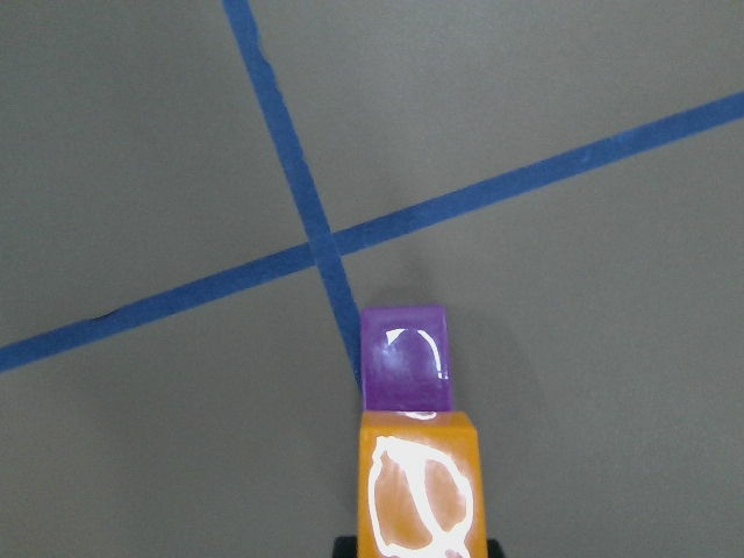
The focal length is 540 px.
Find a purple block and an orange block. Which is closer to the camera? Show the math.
Purple block: pixel (403, 337), depth ~ 18.8 cm
Orange block: pixel (420, 458), depth ~ 14.8 cm
Compare the depths: 14.8 < 18.8
Closer: orange block
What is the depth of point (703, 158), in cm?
21.0
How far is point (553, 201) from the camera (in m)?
0.212
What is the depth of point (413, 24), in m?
0.214
